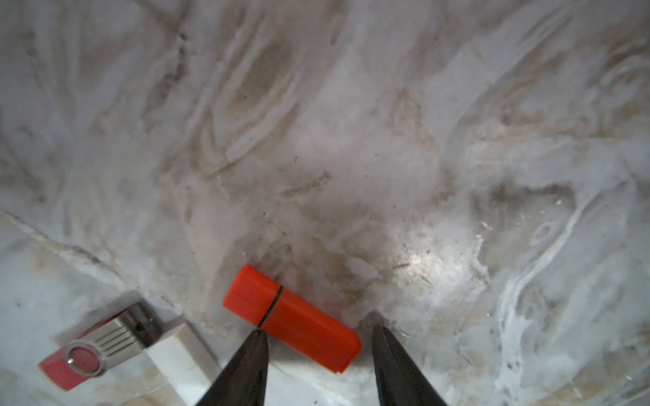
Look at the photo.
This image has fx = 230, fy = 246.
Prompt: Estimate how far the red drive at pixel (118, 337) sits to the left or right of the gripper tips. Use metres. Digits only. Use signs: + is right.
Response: -0.081

